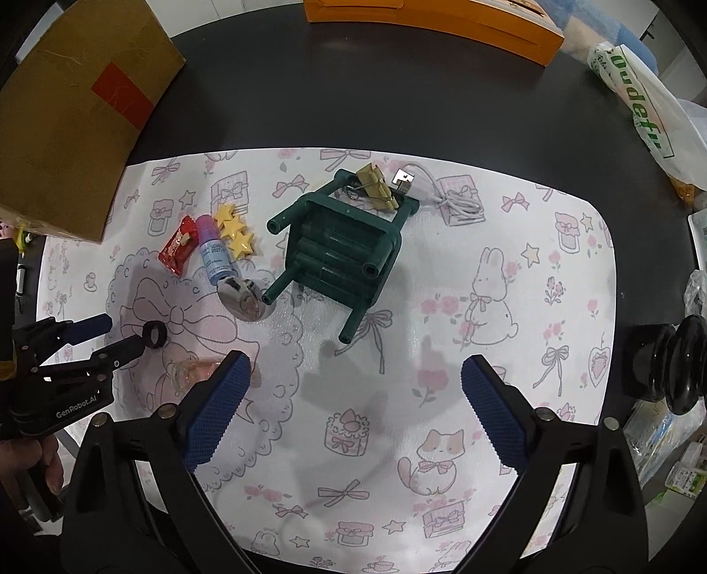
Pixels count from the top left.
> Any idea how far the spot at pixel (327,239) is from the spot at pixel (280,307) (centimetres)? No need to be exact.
The estimated distance from the spot at pixel (280,307) to the spot at pixel (327,239) is 6 cm.
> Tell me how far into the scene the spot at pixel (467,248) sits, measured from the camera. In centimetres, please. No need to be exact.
The picture puts the spot at pixel (467,248) at a depth of 19 cm.
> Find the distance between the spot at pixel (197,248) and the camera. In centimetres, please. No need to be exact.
From the viewpoint of this photo, the spot at pixel (197,248) is 20 cm away.
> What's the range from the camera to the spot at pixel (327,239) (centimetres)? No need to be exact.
The spot at pixel (327,239) appears at a camera distance of 16 cm.
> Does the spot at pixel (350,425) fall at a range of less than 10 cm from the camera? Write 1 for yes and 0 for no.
0
